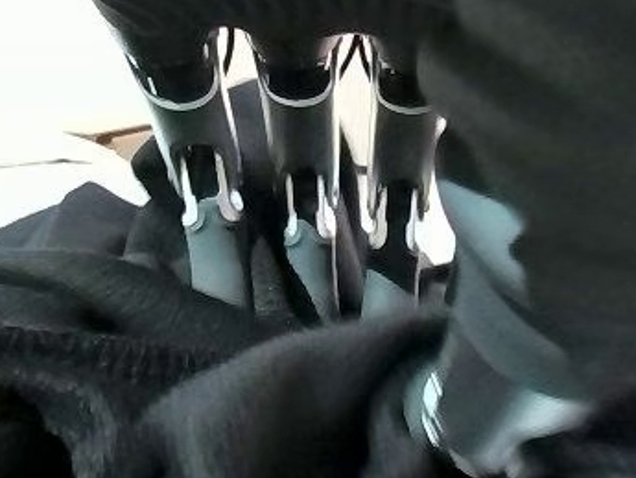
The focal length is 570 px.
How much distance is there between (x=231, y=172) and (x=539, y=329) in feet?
0.276

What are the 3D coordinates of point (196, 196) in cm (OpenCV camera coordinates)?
(-2.5, -0.9, 12.7)

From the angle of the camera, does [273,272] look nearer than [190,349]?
No

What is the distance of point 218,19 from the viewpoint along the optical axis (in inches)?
3.15

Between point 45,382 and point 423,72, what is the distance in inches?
2.39

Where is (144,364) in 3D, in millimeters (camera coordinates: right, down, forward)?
(-25, 18, 81)

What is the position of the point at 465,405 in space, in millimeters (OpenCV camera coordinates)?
(19, 21, 71)

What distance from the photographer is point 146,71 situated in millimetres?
108

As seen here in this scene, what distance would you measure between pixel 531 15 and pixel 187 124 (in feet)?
0.274

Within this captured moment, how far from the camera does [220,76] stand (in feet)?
0.382

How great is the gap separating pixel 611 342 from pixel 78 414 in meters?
0.066

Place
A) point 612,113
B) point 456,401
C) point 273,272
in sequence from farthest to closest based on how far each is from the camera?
point 273,272, point 456,401, point 612,113

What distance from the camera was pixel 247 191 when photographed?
138 millimetres

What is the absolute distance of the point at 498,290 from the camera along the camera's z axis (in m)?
0.063

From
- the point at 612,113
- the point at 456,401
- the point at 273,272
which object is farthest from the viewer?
the point at 273,272

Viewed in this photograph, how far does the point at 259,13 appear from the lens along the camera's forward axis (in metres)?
0.077

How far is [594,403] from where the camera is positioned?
0.066 metres

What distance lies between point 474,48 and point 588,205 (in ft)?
0.057

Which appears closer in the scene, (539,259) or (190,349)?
(539,259)

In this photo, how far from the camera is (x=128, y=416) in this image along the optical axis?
7.3 centimetres

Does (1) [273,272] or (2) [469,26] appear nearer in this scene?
(2) [469,26]

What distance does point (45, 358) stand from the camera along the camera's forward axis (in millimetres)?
78
